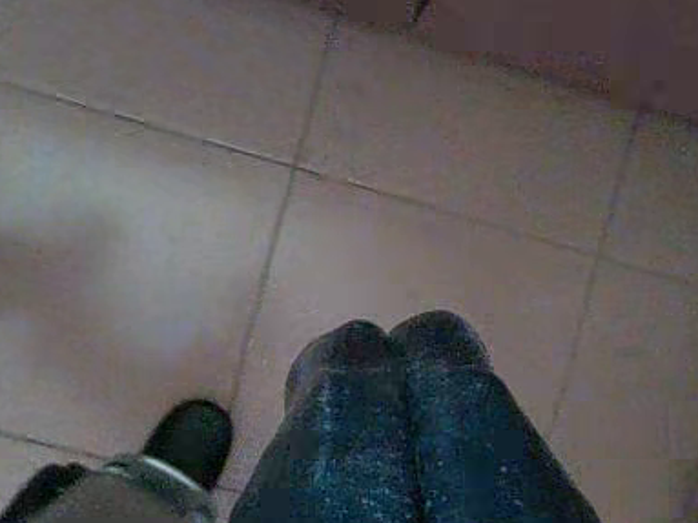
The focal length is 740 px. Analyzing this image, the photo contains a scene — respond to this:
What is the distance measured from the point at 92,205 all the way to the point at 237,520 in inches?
24.09

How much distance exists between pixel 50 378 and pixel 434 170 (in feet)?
1.26

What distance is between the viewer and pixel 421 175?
670 millimetres

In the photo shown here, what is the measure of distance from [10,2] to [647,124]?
57.4 cm

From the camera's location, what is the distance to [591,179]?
697mm

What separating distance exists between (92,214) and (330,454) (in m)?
0.61

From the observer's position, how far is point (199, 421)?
624 millimetres

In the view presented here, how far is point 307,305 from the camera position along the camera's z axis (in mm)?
658

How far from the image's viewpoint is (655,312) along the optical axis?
705 mm

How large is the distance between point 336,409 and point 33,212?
2.046ft

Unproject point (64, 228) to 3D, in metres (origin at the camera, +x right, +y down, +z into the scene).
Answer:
(-0.246, -0.028, 0.630)

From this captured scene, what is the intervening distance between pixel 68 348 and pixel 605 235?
0.50 m

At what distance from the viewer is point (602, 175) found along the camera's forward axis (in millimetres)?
699

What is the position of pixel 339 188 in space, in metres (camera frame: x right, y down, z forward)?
(-0.009, -0.064, 0.660)

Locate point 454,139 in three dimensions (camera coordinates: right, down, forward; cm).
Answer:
(9.4, -10.9, 67.5)

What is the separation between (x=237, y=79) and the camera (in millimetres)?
644

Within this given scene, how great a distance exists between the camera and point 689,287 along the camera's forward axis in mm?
713

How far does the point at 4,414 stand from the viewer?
620 mm
